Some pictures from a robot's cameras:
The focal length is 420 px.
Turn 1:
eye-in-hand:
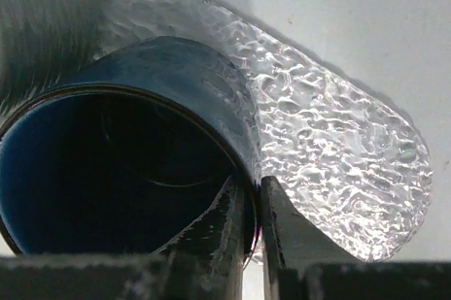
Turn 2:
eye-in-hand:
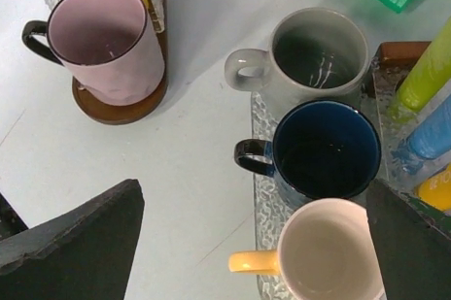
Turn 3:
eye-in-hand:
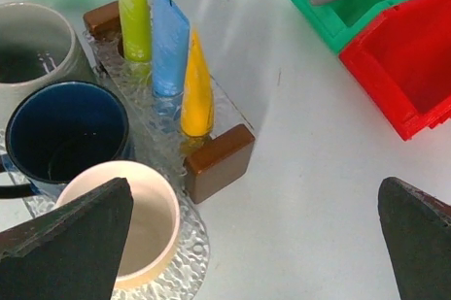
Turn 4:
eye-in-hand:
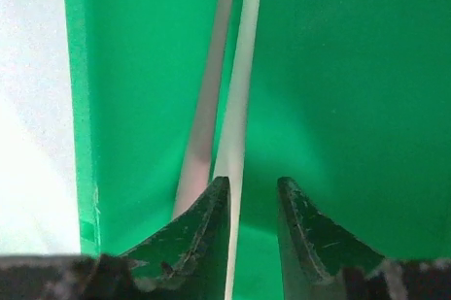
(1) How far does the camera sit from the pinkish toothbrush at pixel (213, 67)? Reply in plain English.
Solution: Somewhere near 15.9 cm.
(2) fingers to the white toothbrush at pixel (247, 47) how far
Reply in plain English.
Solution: Approximately 5.4 cm.
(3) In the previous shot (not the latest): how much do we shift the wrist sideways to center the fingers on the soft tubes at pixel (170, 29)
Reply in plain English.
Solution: 5.9 cm left to line up with the soft tubes at pixel (170, 29).
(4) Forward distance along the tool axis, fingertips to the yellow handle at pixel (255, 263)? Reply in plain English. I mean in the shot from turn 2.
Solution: 3.7 cm.
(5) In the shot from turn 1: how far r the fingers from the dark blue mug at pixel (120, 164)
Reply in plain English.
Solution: I estimate 8.6 cm.
